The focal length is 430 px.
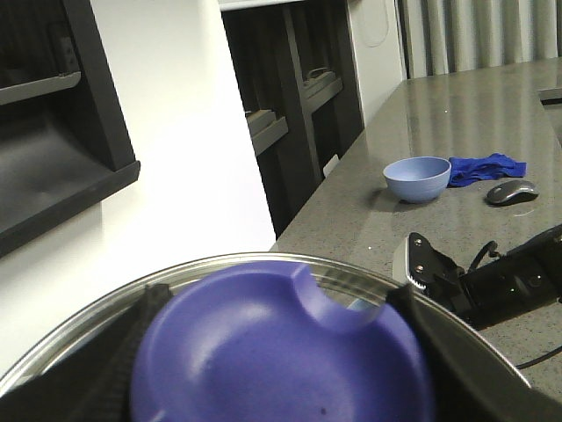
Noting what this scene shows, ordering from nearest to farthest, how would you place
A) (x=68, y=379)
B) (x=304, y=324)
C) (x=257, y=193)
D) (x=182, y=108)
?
(x=68, y=379), (x=304, y=324), (x=182, y=108), (x=257, y=193)

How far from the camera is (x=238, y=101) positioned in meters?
0.82

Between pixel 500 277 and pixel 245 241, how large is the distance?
1.655 ft

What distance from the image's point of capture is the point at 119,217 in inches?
22.03

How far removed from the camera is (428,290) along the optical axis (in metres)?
0.43

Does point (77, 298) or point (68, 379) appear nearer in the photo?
point (68, 379)

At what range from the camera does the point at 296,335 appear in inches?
4.18

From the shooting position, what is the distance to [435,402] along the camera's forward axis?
0.297 feet

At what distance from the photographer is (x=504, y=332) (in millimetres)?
585

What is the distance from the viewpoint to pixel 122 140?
0.47 m

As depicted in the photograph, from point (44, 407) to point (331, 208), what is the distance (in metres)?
0.99

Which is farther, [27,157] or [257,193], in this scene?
[257,193]

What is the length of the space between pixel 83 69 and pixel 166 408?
0.41 meters

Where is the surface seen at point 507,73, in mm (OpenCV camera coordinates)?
(1107, -588, 2145)

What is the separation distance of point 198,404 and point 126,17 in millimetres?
568

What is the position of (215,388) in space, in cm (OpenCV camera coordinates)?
(-1.5, 4.3, 9.7)

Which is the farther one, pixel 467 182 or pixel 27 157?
pixel 467 182

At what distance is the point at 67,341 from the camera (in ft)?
0.52

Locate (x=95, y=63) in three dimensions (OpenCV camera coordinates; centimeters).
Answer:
(-18.6, -12.9, 43.5)

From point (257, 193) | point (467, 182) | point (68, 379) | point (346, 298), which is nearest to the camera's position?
point (68, 379)

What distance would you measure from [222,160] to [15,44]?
399 millimetres

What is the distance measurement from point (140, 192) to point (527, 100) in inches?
60.34

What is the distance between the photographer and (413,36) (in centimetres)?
243.8
